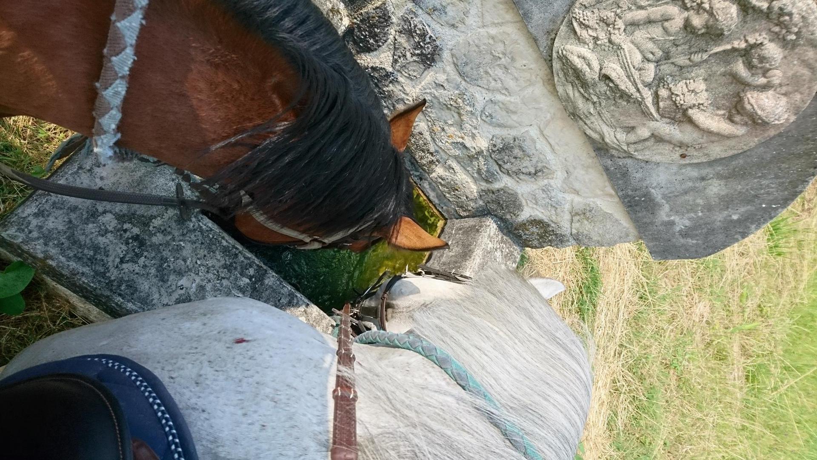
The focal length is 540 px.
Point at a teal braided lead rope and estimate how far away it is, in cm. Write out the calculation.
Position in the image: (458, 378)
Edge pixels: (367, 331), (541, 457)
Apparent size = √((541 − 367)² + (457 − 331)²) = 215 px
Physical size ≈ 50.0 cm
Depth = focal length × physical size / apparent size = 540 × 50.0 / 215 = 125.6 cm
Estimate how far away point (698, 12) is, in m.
1.49
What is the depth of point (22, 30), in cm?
99.2
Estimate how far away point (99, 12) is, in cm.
100.6
